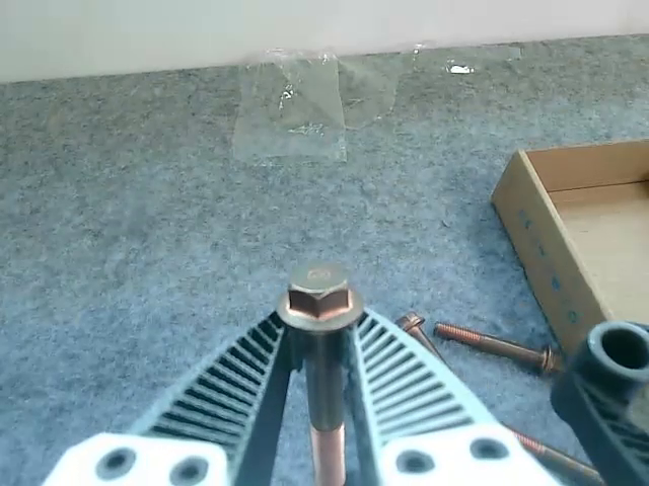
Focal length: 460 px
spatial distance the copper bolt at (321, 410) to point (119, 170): 12 inches
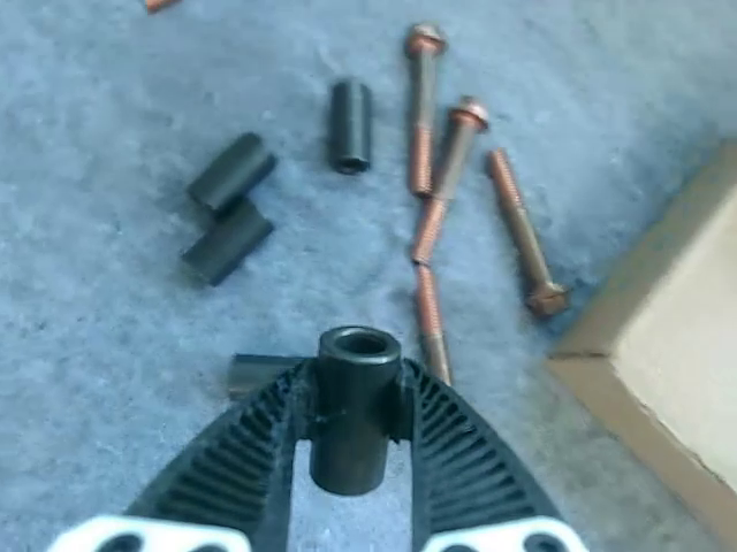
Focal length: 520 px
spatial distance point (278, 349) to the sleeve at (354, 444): 4 inches
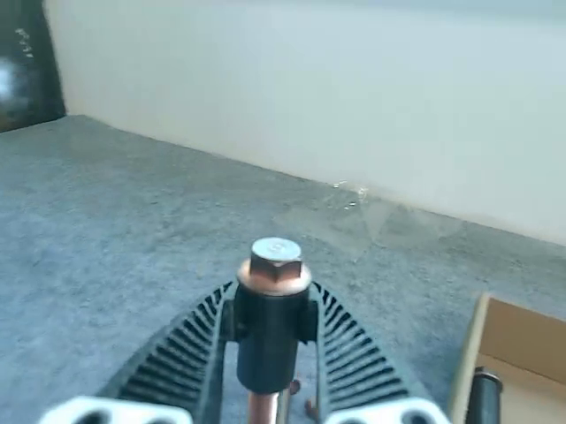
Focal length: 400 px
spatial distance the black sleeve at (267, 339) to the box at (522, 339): 9 inches
